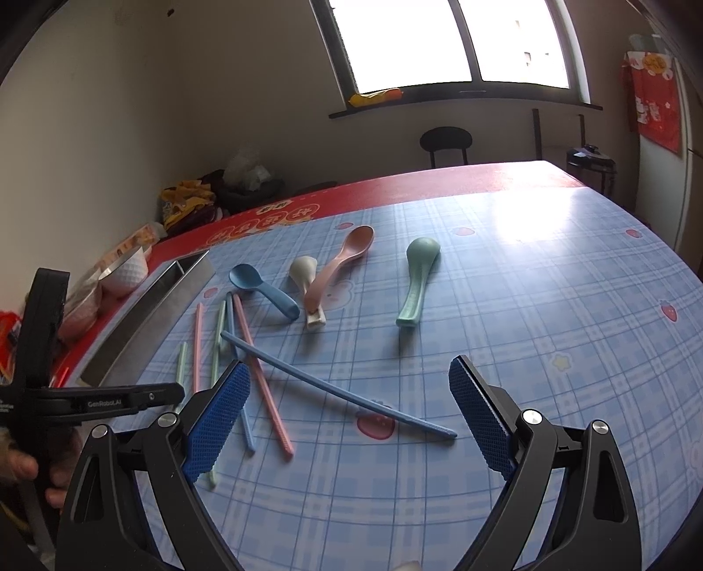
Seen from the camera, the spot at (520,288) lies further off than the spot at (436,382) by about 4 cm.
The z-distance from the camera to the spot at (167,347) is 27 cm.
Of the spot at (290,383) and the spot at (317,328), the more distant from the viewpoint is the spot at (317,328).
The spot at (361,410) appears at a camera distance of 16 cm.
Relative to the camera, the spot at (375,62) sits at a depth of 99 cm.
